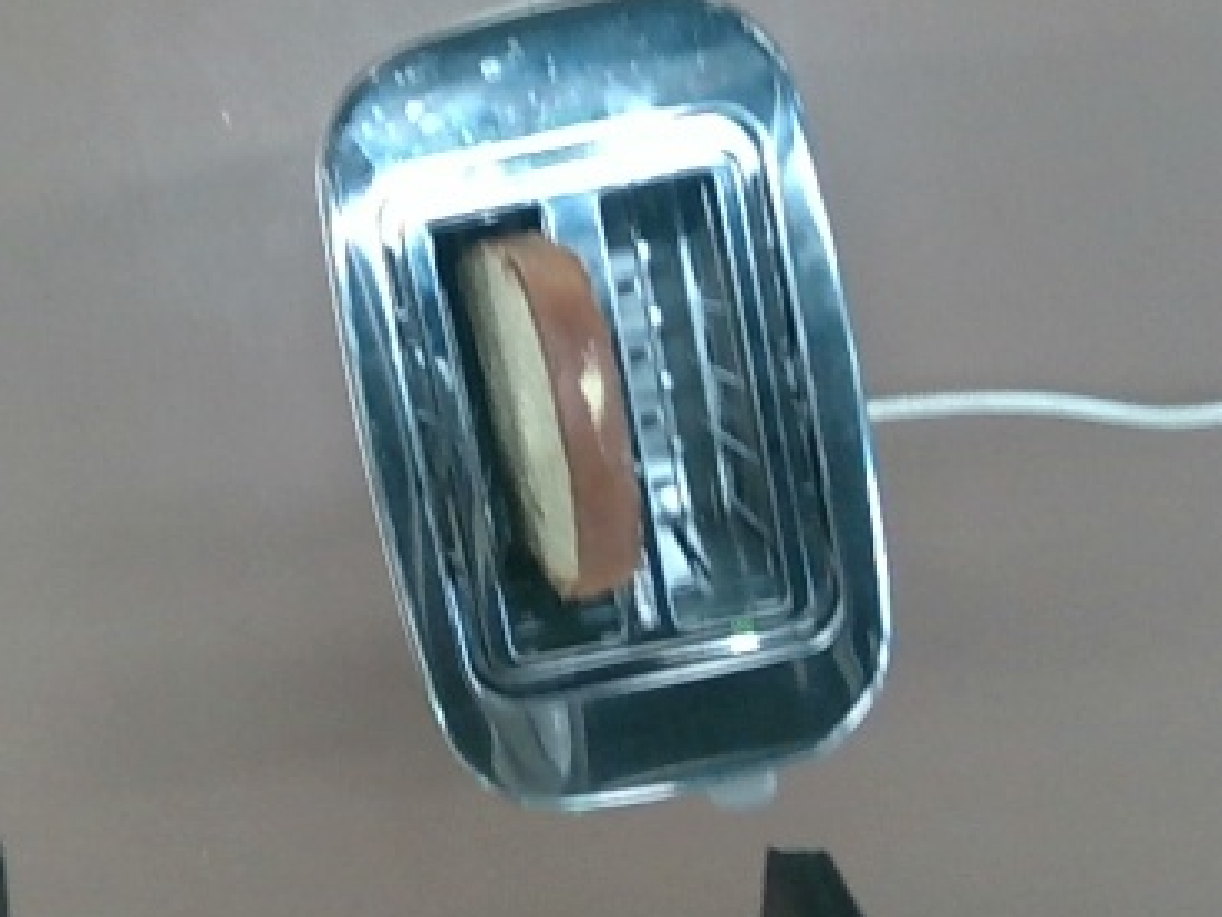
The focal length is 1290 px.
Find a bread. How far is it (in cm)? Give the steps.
Pixel: (546, 347)
Edge pixels: (516, 232), (603, 594)
Size in the image = sqrt((603 - 516)^2 + (594 - 232)^2) = 372 px
Real size: about 10.6 cm
Depth = focal length * real size / size in the image = 1290 * 10.6 / 372 = 36.8 cm
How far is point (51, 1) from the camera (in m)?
0.56
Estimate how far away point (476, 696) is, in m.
0.41
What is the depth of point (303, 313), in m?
0.58
